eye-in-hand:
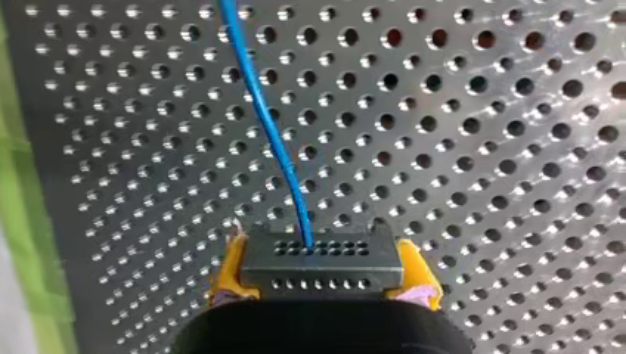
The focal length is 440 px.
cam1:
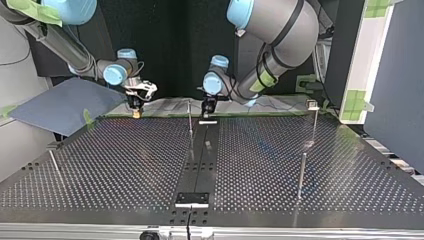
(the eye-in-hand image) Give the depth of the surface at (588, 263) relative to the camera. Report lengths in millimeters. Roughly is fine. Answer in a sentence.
The camera sees the surface at (588, 263) at a depth of 236 mm.
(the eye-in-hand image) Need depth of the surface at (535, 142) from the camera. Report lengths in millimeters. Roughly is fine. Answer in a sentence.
The surface at (535, 142) is at a depth of 213 mm.
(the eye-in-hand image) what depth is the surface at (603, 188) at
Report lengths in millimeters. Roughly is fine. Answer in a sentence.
Seen from the camera, the surface at (603, 188) lies at a depth of 216 mm.
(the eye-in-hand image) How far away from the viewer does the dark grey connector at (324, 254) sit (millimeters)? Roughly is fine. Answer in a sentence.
From where the picture was taken, the dark grey connector at (324, 254) is about 115 mm away.
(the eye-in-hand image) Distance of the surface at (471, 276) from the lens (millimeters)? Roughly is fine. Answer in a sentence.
The camera sees the surface at (471, 276) at a depth of 254 mm.
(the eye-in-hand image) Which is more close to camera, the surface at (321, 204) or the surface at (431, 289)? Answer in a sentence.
Between the surface at (431, 289) and the surface at (321, 204), the nearer to the camera turns out to be the surface at (431, 289).
